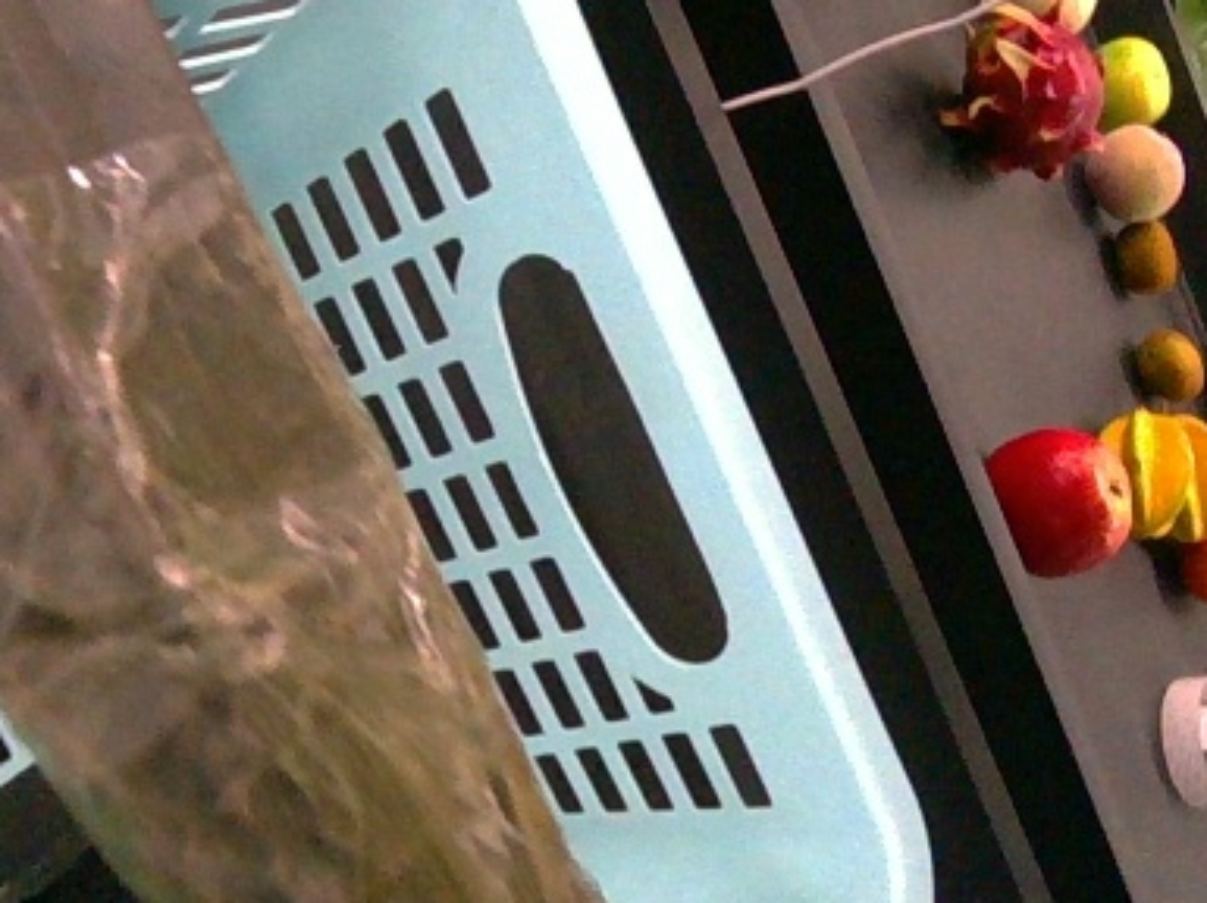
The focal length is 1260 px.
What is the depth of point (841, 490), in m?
0.568
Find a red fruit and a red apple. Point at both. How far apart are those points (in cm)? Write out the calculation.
Red fruit: at (1033, 92), depth ≈ 87.4 cm
Red apple: at (1061, 481), depth ≈ 79.6 cm
Offset across the image ≈ 26.9 cm
Depth offset = 87.4 - 79.6 = 7.8 cm
Straight-line distance = √(offset across the image² + depth offset²) = √(26.9² + 7.8²) = 28.0 cm
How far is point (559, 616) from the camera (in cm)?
33.7
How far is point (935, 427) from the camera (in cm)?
66.1
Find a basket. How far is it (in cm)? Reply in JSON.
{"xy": [371, 10], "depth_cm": 27.7}
